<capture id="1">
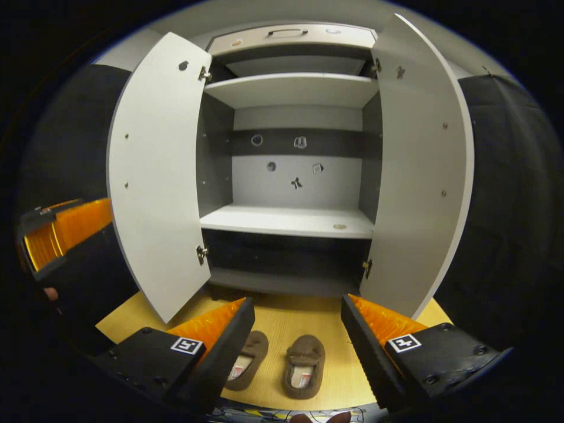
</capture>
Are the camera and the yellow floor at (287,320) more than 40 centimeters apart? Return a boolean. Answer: True
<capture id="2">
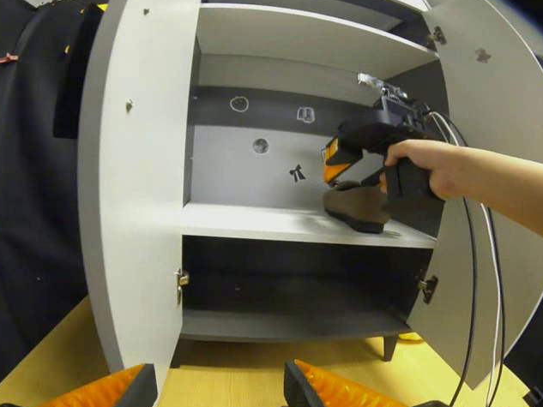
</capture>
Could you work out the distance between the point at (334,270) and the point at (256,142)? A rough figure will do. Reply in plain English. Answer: It's about 42 centimeters.
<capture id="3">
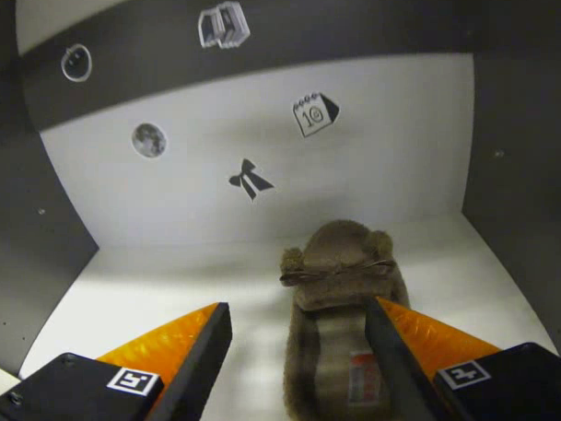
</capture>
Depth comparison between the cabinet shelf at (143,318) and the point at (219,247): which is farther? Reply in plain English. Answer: That would be the point at (219,247).
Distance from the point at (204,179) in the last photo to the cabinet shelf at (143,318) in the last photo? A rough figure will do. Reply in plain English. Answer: I'd say 18 centimeters.
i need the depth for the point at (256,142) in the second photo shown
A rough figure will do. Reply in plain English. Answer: Close to 65 centimeters.
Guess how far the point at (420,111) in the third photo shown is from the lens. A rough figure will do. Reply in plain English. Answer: It's roughly 25 centimeters from the lens.
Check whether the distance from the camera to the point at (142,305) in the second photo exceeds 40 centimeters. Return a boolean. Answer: False
